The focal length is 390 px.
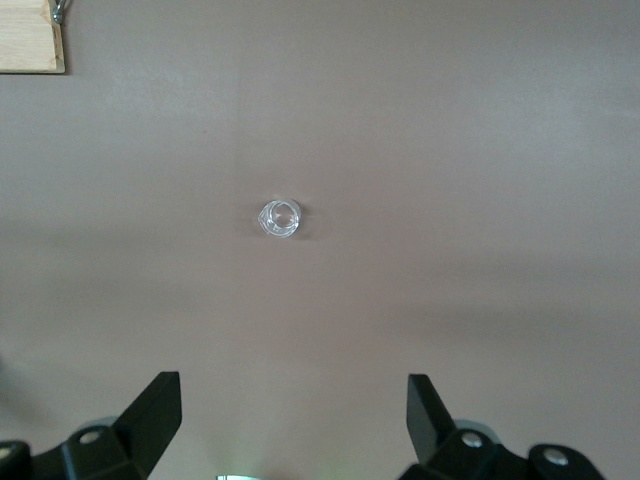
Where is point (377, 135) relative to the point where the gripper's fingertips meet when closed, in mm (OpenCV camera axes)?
(85, -203, 359)

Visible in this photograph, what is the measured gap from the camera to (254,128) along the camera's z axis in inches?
20.83

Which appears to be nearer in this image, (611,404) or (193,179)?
(193,179)

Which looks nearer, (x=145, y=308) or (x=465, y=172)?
(x=465, y=172)

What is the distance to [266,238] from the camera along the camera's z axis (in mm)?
562

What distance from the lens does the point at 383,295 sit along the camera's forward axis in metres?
0.57

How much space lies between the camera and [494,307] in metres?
0.57

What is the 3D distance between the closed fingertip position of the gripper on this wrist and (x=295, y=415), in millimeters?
510

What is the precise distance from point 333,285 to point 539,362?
334 mm

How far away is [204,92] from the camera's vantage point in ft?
1.71

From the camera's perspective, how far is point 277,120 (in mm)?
525

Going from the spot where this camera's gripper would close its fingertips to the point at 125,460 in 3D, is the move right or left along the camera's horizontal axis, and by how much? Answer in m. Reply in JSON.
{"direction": "left", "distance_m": 0.040}

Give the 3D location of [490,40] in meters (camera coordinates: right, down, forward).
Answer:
(0.214, -0.257, 0.489)

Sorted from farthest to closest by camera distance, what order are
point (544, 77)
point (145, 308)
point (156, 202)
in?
point (145, 308), point (156, 202), point (544, 77)

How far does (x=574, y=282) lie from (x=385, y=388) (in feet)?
1.05

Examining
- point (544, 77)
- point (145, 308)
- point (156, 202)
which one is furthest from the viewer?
point (145, 308)

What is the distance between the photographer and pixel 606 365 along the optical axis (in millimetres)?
576

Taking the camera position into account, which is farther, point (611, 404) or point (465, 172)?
point (611, 404)

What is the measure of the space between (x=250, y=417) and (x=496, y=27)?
66.8cm

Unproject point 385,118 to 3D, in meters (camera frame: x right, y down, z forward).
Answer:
(0.084, -0.165, 0.517)

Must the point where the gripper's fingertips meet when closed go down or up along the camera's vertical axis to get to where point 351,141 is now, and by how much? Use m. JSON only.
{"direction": "up", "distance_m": 0.196}

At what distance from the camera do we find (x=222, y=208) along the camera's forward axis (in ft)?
1.82

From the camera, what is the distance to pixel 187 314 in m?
0.59

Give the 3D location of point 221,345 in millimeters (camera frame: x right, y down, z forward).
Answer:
(-158, 162, 602)

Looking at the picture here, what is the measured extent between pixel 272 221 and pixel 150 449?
44.1 cm

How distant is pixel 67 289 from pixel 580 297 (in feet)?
2.53

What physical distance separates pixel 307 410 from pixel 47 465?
56.3 centimetres
